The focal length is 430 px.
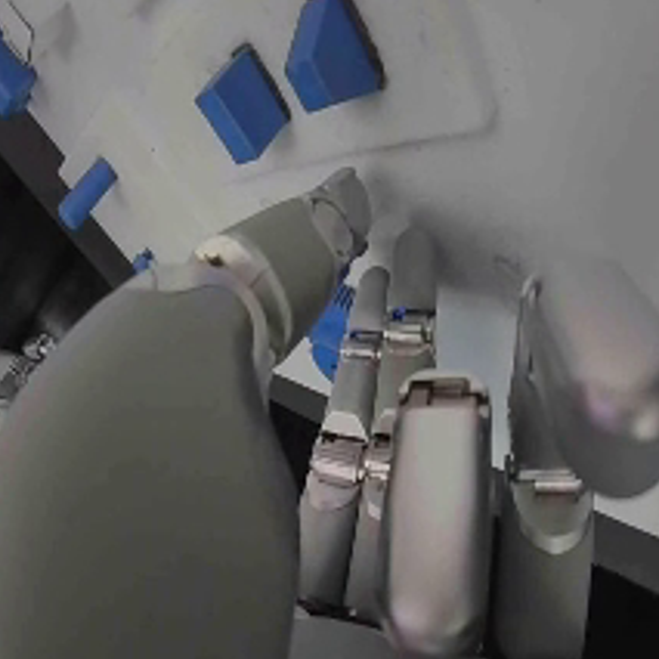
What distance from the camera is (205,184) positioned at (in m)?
0.193

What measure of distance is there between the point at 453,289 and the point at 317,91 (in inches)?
3.11

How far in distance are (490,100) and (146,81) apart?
146 millimetres

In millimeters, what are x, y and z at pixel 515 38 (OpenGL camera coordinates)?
(40, 48, -78)

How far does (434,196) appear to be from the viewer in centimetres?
12.3

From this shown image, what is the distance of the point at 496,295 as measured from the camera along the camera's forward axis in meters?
0.134

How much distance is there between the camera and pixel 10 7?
13.1 cm

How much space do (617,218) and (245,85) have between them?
0.330 ft

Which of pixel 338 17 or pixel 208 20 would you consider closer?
pixel 338 17

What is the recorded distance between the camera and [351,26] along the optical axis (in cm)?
8.8

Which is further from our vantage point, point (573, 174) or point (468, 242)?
point (468, 242)

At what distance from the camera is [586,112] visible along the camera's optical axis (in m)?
0.078

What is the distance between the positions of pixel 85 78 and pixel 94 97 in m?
0.011

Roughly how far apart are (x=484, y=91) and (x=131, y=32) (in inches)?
5.41

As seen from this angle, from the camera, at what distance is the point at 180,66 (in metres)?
0.131

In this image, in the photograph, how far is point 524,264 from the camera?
0.390ft

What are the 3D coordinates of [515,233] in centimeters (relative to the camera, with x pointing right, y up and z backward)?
(5.3, 2.2, -11.4)

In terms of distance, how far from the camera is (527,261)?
0.118 metres

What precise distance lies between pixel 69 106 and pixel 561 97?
26.9 centimetres

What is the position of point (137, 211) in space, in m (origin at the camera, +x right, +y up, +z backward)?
(-0.126, 0.065, -0.258)
